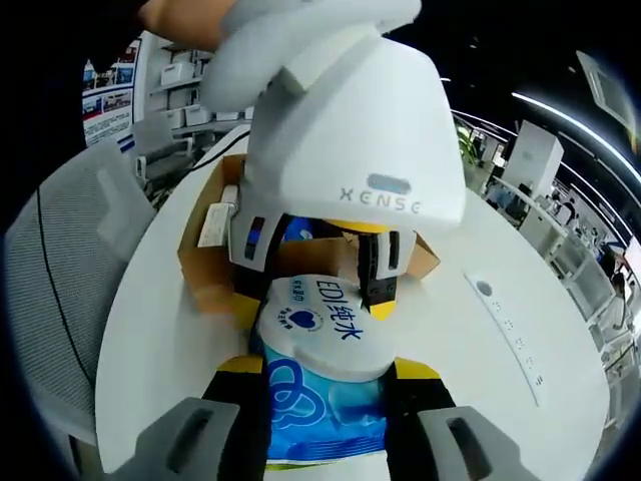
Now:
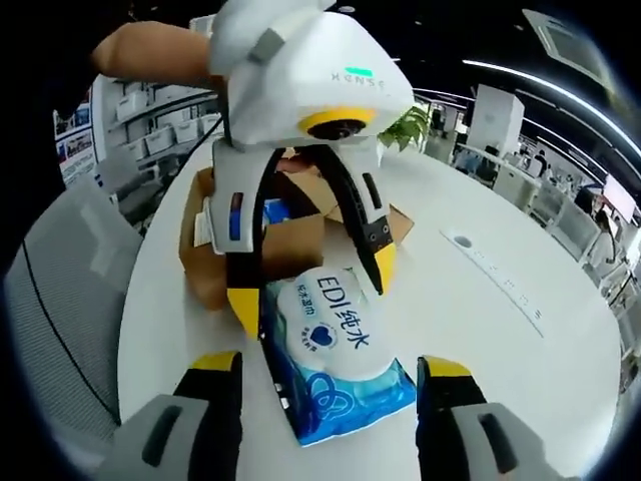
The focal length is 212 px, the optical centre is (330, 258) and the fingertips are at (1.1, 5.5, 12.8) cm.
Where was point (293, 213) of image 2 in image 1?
[315, 229]
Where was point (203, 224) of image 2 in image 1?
[217, 217]
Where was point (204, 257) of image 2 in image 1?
[208, 260]
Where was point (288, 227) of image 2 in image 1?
[305, 246]
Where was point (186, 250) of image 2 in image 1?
[187, 250]
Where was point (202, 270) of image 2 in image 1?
[202, 274]
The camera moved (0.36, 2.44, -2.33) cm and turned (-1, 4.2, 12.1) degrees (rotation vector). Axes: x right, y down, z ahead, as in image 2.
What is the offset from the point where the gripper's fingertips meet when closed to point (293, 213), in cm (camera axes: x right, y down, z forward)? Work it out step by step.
In image 1: (315, 229)
Lens distortion: too large to triangulate
Estimated depth ≈ 28.5 cm
Right of the camera ≈ -5.1 cm
Down from the camera ≈ -6.3 cm
From the fingertips = (right, down, depth) − fingertips = (-5.1, -6.3, 28.5) − (1.1, 5.5, 12.8) = (-6.2, -11.8, 15.7) cm
Between the fingers? no
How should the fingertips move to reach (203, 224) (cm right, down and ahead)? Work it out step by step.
In image 1: (217, 217)
Lens distortion: too large to triangulate
Estimated depth ≈ 23.6 cm
Right of the camera ≈ -16.4 cm
Down from the camera ≈ -4.4 cm
From the fingertips = (right, down, depth) − fingertips = (-16.4, -4.4, 23.6) − (1.1, 5.5, 12.8) = (-17.5, -9.9, 10.8) cm
Between the fingers? no
